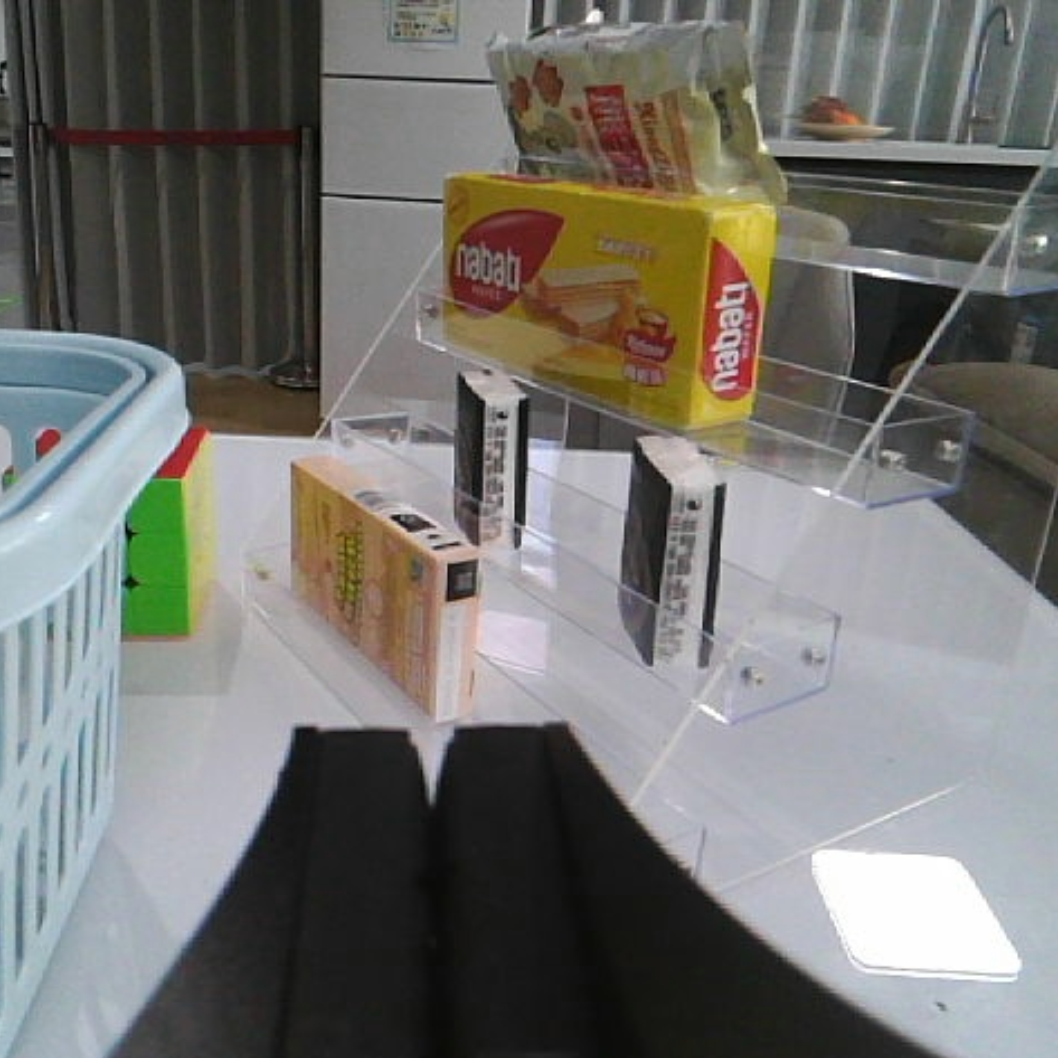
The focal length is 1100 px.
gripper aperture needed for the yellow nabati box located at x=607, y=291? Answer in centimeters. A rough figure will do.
~9 centimeters
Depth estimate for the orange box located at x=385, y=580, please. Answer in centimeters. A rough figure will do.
~52 centimeters
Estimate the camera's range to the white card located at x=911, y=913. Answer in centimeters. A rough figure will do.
~41 centimeters
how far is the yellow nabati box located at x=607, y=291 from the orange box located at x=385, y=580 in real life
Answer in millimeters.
~166 millimeters
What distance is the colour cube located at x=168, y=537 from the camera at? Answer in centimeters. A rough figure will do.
~56 centimeters
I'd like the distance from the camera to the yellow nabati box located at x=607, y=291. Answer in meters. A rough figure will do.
~0.49 meters
